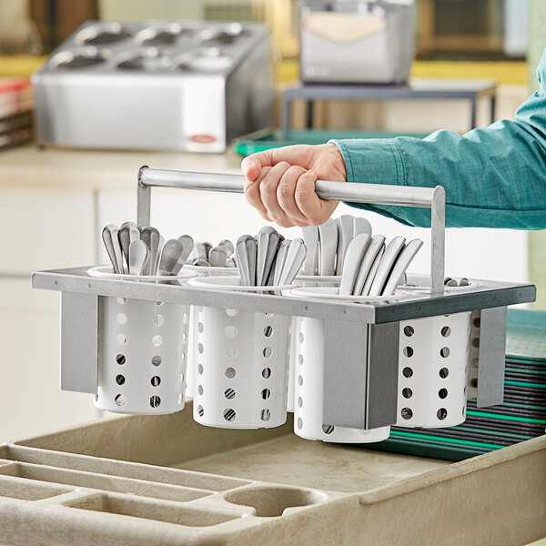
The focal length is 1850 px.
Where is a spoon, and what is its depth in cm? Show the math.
Location: (368, 262)
Edge pixels: (356, 295), (379, 235)
Span in pixels = √((379 - 356)² + (295 - 235)²) = 64 px
Physical span ≈ 6.3 cm
Distance = focal length · physical span / span in pixels = 1850 · 6.3 / 64 = 182.1 cm
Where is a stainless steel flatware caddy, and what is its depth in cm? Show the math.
Location: (345, 323)
Edge pixels: (32, 283), (505, 330)
Span in pixels = √((505 - 32)² + (330 - 283)²) = 475 px
Physical span ≈ 46.4 cm
Distance = focal length · physical span / span in pixels = 1850 · 46.4 / 475 = 180.7 cm
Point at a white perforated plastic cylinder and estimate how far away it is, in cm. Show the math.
Location: (316, 389)
Edge pixels: (297, 318), (339, 442)
Span in pixels = √((339 - 297)² + (442 - 318)²) = 131 px
Physical span ≈ 12.9 cm
Distance = focal length · physical span / span in pixels = 1850 · 12.9 / 131 = 182.2 cm
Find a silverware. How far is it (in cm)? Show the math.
Location: (353, 263)
Edge pixels: (343, 295), (362, 233)
Span in pixels = √((362 - 343)² + (295 - 233)²) = 65 px
Physical span ≈ 6.3 cm
Distance = focal length · physical span / span in pixels = 1850 · 6.3 / 65 = 179.3 cm
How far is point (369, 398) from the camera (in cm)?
175.0
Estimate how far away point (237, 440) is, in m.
2.26
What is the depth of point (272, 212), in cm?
191.1
